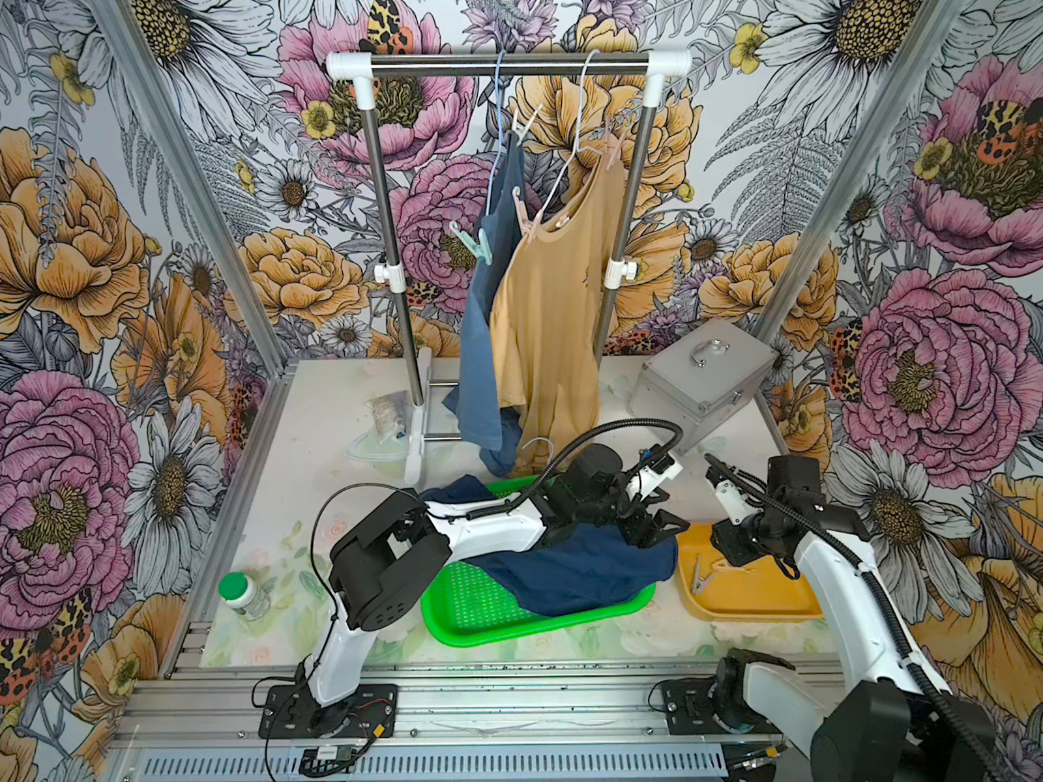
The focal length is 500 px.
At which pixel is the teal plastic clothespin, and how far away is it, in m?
(481, 248), 0.630 m
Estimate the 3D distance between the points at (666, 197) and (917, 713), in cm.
85.5
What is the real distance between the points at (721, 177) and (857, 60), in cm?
24.1
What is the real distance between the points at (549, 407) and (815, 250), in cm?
64.0
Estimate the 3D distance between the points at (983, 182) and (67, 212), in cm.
123.7
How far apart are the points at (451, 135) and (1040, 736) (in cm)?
119.3
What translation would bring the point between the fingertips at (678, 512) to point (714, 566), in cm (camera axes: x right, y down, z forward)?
10.2, 11.9, 9.9
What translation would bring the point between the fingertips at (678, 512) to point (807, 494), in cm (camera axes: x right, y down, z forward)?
11.3, -5.6, -14.8
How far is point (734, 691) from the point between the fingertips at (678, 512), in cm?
25.0
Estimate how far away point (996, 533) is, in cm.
66.6
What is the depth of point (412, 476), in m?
0.984
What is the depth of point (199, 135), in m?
0.865
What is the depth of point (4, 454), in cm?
57.2
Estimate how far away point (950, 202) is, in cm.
73.1
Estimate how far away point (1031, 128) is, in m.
0.618
